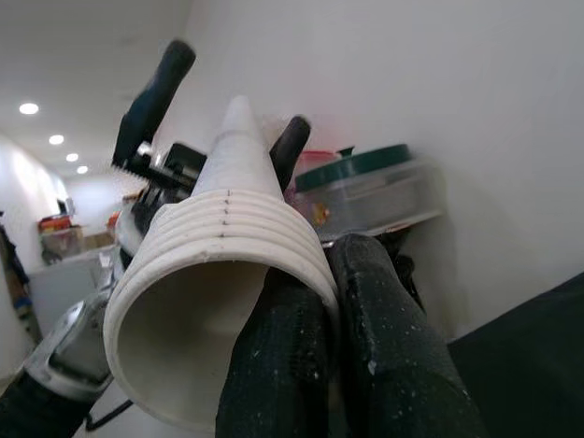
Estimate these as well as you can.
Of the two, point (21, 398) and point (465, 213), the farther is point (465, 213).
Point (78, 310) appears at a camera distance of 0.331 meters.
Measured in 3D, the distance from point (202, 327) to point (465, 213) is 0.842 meters.
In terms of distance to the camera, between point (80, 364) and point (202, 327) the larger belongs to point (80, 364).
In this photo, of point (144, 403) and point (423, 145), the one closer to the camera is point (144, 403).
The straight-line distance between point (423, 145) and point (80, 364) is 0.773 meters.
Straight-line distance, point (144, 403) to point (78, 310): 0.303 meters.
